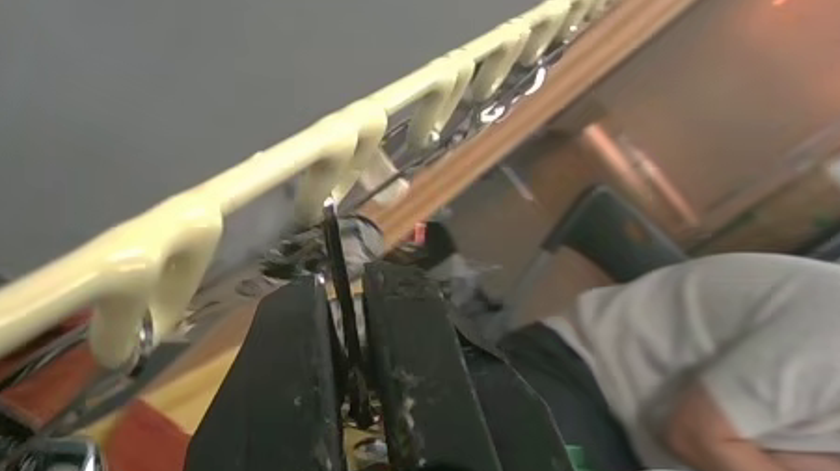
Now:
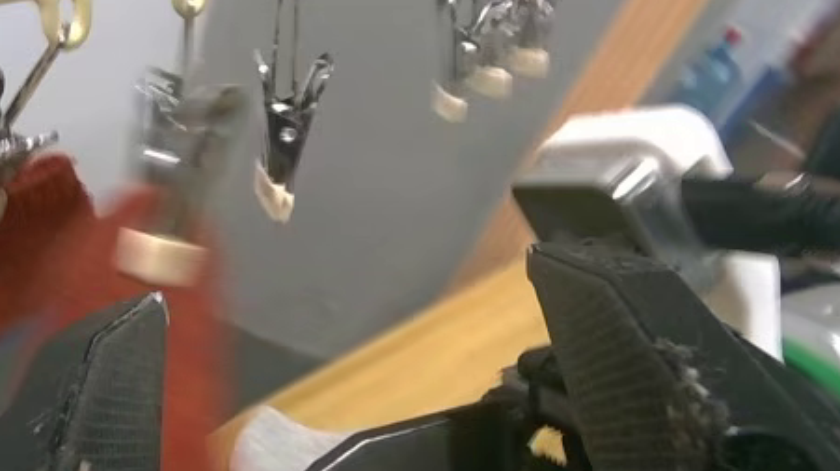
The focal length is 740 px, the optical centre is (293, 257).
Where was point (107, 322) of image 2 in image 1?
on the gripper
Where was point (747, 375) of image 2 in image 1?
on the gripper
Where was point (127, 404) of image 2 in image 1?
on the gripper
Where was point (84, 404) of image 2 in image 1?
on the gripper
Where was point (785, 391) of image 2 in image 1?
on the gripper
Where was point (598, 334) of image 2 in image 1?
on the gripper
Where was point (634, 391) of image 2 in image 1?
on the gripper
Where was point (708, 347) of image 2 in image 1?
on the gripper
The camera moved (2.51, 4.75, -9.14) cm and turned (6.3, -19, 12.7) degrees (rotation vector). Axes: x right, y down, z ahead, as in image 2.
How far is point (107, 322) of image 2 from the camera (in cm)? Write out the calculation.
Same point in image 1: it moves with the camera, so can't triangulate
Depth ≈ 8.9 cm
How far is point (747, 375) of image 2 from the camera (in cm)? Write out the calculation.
Same point in image 1: it moves with the camera, so can't triangulate
Depth ≈ 6.7 cm
